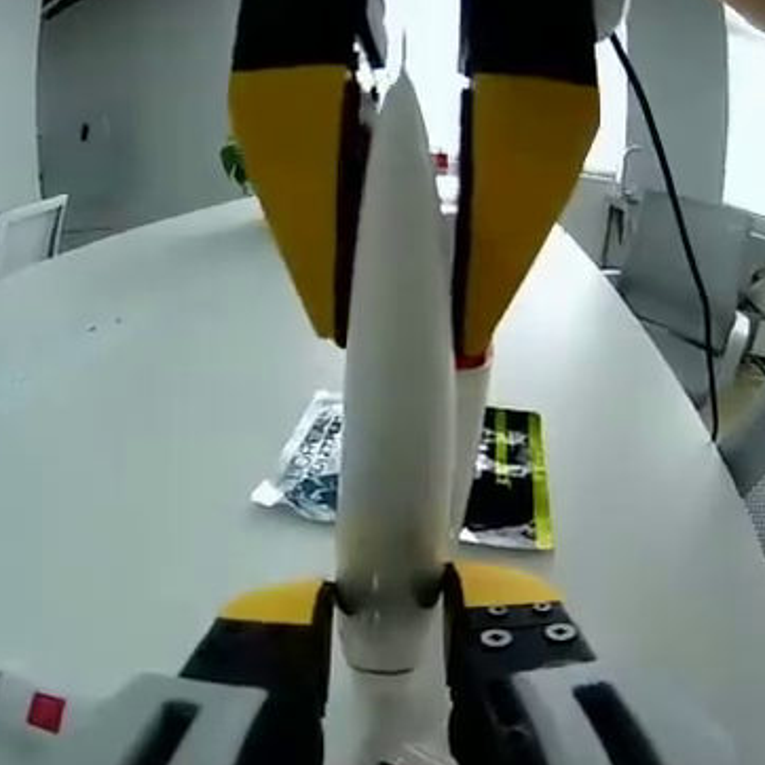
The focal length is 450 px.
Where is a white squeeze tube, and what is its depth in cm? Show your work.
Pixel: (394, 516)
Endpoints: (344, 368), (452, 373)
Apparent size = sqrt((452 - 344)**2 + (373 - 368)**2) = 108 px
Actual size ~ 1.9 cm
Depth = focal length * actual size / apparent size = 450 * 1.9 / 108 = 7.9 cm
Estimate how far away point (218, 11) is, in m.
2.001
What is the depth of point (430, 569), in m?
0.095
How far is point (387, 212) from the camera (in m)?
0.065
